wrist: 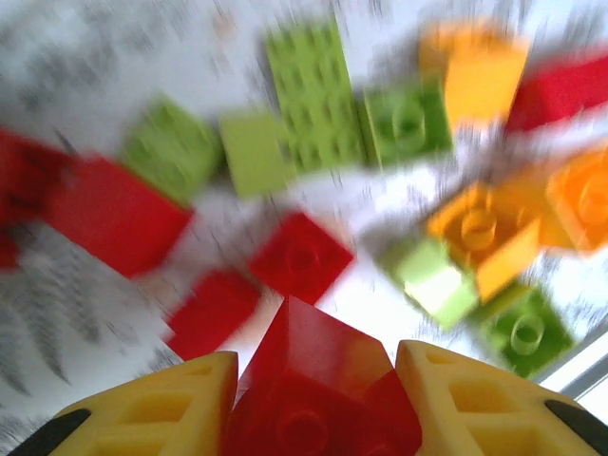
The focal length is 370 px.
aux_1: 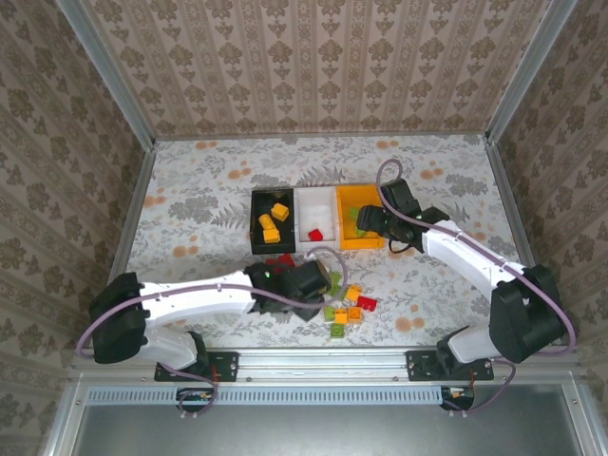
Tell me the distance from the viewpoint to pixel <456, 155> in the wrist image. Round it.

7 inches

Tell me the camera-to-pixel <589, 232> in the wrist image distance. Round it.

5 inches

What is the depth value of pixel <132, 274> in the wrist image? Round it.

5 inches

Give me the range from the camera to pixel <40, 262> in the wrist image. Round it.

6 inches

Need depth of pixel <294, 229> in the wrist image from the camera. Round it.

6 inches

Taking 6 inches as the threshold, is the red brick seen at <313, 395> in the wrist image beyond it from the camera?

no

